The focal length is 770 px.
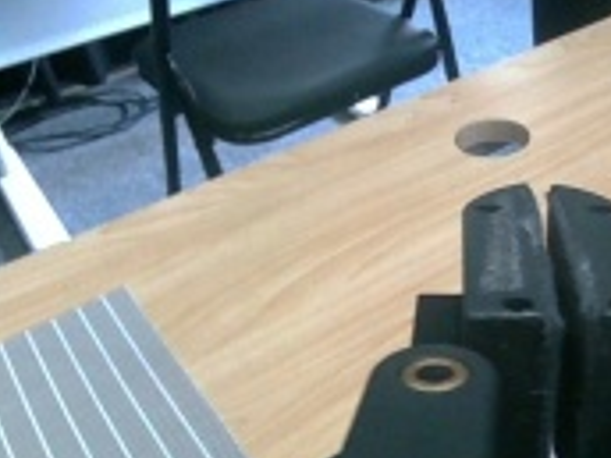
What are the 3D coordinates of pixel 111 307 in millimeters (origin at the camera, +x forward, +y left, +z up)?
(422, 96, -40)

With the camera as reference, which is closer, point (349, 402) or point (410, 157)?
point (349, 402)

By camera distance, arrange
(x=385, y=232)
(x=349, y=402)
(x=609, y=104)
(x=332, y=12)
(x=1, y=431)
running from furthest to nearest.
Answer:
(x=332, y=12), (x=609, y=104), (x=385, y=232), (x=1, y=431), (x=349, y=402)

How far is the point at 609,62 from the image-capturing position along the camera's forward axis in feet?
1.819

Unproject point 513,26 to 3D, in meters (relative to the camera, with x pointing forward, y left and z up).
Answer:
(2.098, -0.583, 0.572)

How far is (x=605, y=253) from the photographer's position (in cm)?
8.5

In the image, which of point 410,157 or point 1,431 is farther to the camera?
point 410,157

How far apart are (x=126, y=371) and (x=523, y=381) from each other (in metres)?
0.325

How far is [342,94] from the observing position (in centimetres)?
104.6

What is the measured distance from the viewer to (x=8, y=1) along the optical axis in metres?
1.705

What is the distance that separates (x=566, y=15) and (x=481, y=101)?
3.566ft

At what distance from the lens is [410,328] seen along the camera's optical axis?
0.366 metres

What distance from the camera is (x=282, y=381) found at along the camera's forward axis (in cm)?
35.6

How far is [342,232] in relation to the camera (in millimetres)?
440

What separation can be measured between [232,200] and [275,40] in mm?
717

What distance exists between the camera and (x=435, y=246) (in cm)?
41.3

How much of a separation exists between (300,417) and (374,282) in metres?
0.090

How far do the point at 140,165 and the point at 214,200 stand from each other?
4.606ft

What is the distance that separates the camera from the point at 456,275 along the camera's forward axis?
392mm

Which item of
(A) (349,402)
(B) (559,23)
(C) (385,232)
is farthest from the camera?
(B) (559,23)

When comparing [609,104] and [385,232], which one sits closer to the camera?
[385,232]

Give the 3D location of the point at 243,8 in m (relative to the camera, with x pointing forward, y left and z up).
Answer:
(1.283, 0.094, 0.355)

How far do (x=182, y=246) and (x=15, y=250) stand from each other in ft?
4.182
